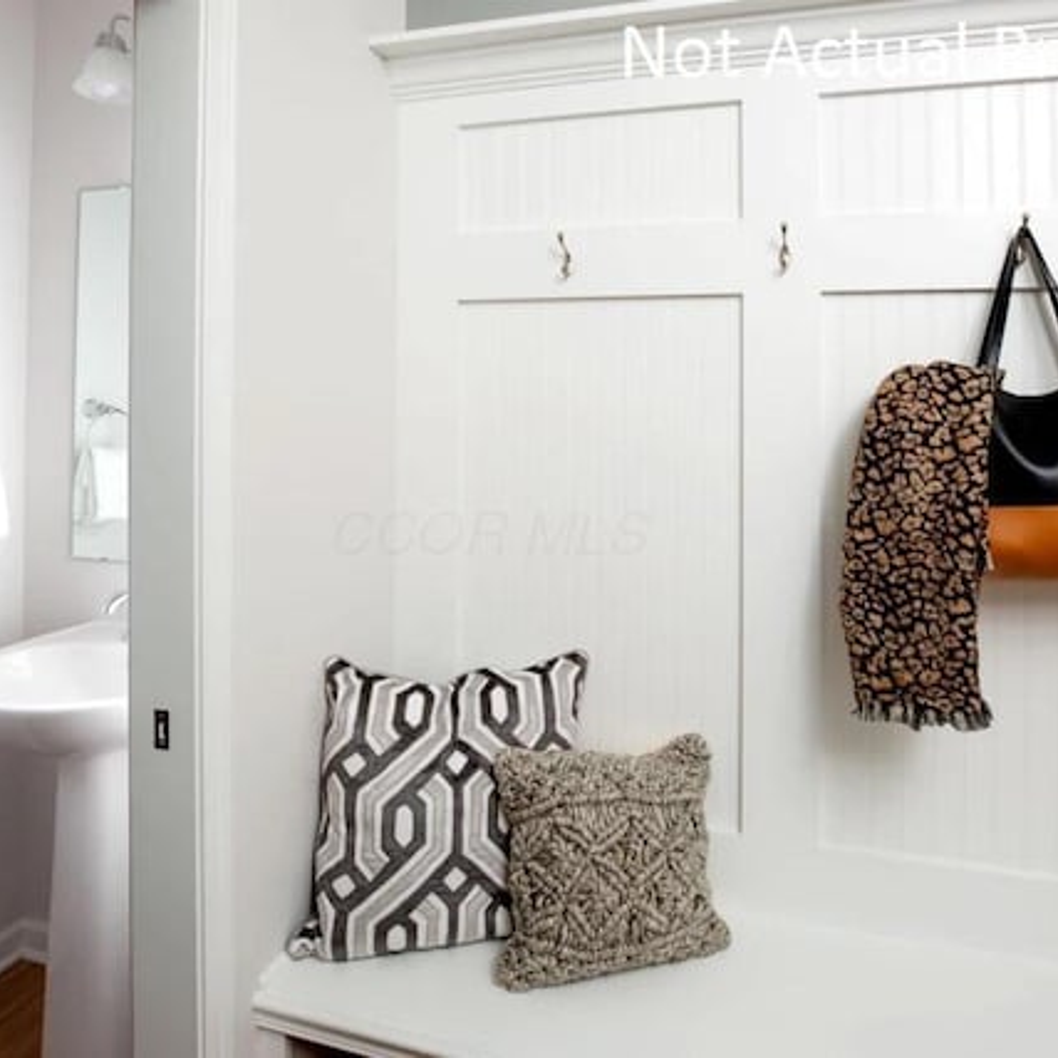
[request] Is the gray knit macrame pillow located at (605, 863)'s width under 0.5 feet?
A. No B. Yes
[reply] A.
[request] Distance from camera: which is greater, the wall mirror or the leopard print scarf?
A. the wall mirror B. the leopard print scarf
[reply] A.
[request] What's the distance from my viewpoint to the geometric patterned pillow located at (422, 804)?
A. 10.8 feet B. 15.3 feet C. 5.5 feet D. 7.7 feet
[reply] C.
